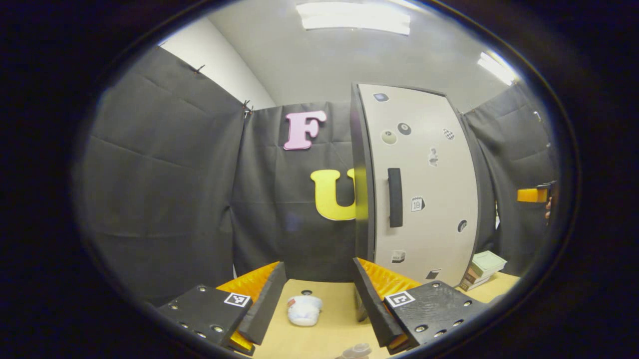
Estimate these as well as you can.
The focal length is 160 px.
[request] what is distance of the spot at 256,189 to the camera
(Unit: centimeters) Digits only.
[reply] 104.3
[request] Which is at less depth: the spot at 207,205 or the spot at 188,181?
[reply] spot at 188,181
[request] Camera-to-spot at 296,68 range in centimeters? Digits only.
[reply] 198.8
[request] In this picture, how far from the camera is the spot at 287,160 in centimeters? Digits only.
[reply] 109.0
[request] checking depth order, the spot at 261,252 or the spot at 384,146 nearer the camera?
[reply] spot at 384,146
